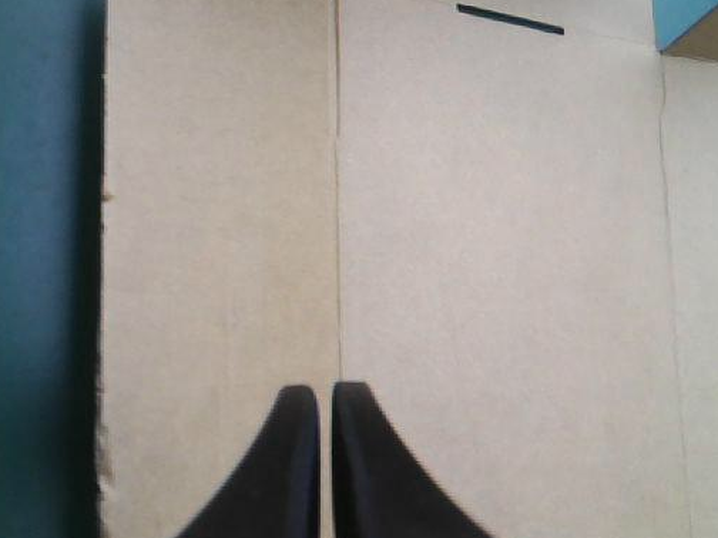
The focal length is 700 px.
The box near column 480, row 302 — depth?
The depth is 295 mm.

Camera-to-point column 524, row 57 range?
I'd say 323 mm.

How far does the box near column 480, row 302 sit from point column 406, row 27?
About 120 mm apart.

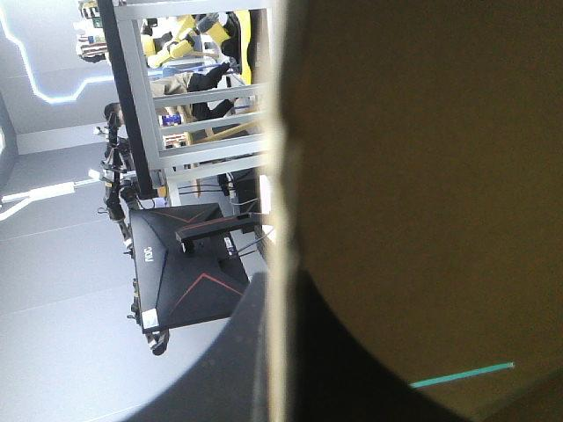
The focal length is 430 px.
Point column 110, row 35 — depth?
The depth is 1546 mm.

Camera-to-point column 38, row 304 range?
I'd say 2517 mm.

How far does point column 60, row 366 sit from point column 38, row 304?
About 484 mm apart.

